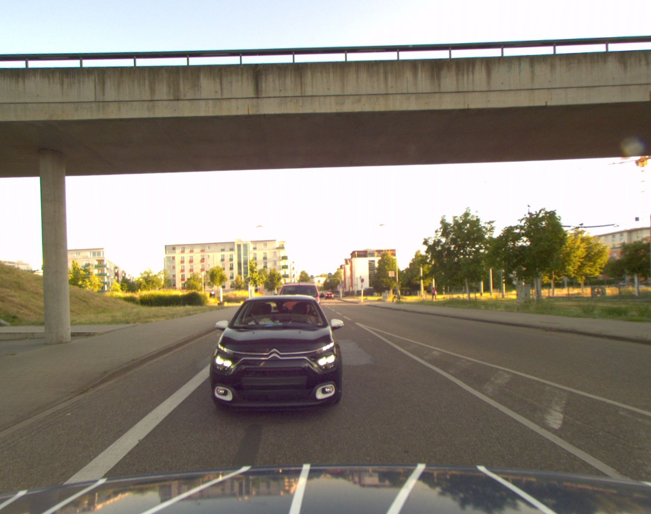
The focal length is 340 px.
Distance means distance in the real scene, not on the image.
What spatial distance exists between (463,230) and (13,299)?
102 feet

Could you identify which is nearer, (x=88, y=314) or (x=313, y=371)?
(x=313, y=371)

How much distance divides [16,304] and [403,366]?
65.5 feet

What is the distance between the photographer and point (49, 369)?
6.57 m

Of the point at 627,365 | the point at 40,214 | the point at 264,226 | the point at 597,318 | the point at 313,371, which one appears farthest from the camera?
the point at 264,226

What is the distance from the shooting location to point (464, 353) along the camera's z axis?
8592 millimetres

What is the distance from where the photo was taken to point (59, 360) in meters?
7.32

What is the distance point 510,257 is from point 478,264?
4.58m

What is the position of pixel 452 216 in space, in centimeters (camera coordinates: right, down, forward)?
(1069, -323, 3001)

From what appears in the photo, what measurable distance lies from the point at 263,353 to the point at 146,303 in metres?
36.1

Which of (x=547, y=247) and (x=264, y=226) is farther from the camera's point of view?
(x=264, y=226)

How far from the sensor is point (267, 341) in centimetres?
442

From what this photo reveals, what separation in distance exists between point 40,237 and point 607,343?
1659 cm

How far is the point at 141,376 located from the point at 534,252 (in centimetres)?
2048

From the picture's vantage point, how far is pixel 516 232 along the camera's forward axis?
2095 cm

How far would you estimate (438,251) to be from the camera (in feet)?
93.3

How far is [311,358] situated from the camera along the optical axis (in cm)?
392

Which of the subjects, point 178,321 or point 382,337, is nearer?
point 382,337

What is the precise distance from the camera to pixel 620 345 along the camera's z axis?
979 centimetres

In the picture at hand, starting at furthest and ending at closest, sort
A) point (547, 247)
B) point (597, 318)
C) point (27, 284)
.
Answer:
point (27, 284)
point (547, 247)
point (597, 318)

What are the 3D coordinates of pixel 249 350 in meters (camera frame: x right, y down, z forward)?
(-0.95, 1.17, 4.08)

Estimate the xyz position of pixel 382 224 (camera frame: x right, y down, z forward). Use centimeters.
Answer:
(603, -325, 3755)

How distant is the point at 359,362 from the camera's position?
24.5ft
